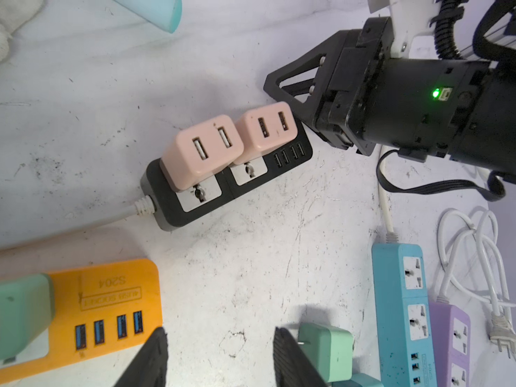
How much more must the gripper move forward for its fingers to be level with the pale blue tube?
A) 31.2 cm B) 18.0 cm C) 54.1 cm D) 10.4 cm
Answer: B
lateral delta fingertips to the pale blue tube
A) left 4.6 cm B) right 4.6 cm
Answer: A
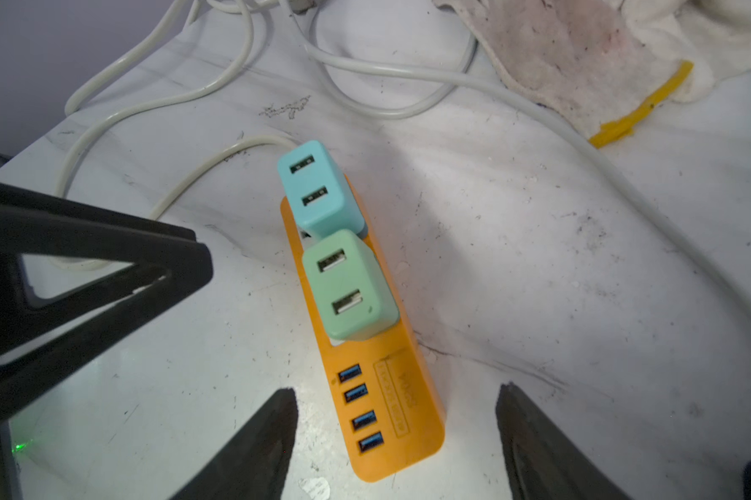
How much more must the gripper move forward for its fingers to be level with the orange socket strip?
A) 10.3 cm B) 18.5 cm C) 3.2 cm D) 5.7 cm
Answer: C
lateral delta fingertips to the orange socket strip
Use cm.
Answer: right 0.7 cm
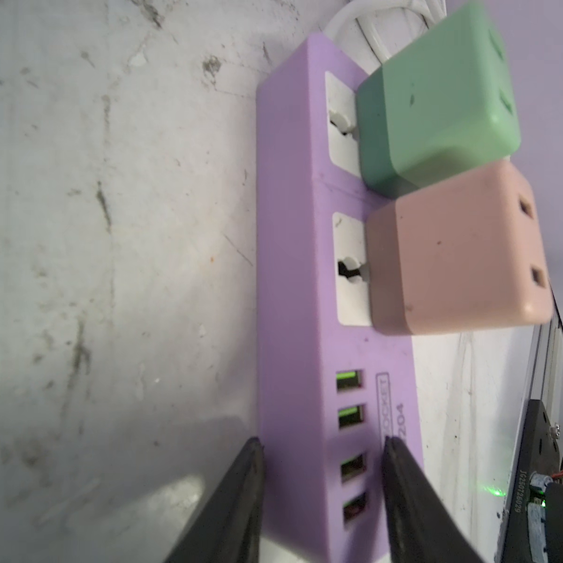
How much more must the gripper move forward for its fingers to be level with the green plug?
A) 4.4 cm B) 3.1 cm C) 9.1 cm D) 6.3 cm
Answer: A
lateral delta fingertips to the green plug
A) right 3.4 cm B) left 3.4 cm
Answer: A
